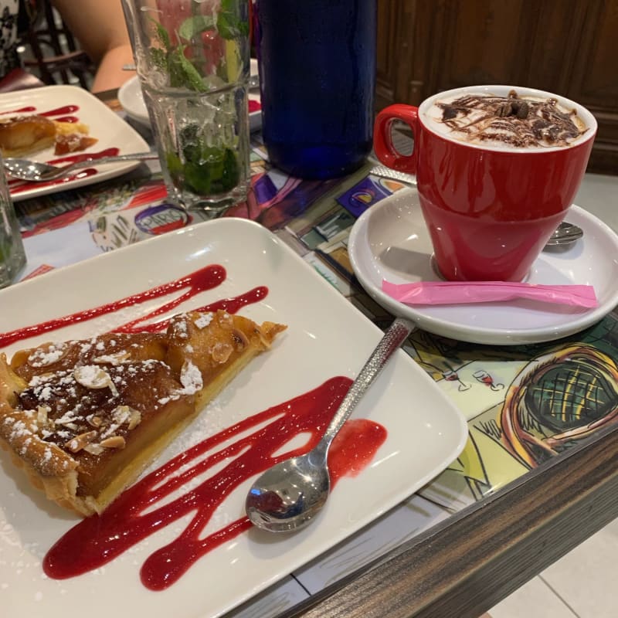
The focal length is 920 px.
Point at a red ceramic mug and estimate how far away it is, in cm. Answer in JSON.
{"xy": [487, 186], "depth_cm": 46.0}
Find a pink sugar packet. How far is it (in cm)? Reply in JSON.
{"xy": [488, 293], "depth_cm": 48.3}
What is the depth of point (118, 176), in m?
0.63
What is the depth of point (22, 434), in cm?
40.7
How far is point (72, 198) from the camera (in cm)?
61.2
